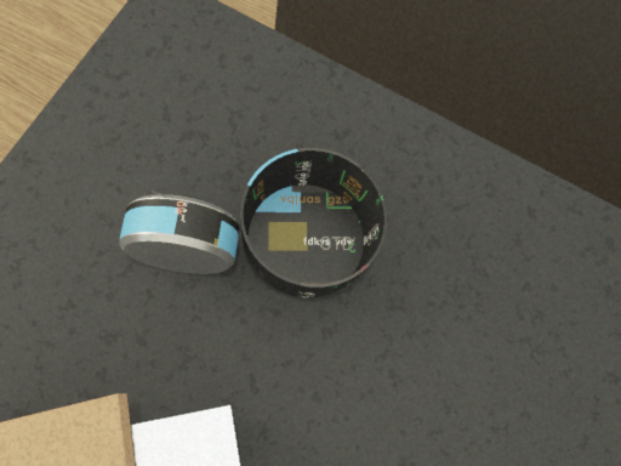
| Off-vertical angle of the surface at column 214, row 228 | 52 deg |
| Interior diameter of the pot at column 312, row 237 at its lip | 4 in |
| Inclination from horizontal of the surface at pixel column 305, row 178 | 79 deg |
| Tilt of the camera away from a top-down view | 20 deg |
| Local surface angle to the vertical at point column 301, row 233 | 90 deg |
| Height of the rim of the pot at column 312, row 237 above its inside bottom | 2 in |
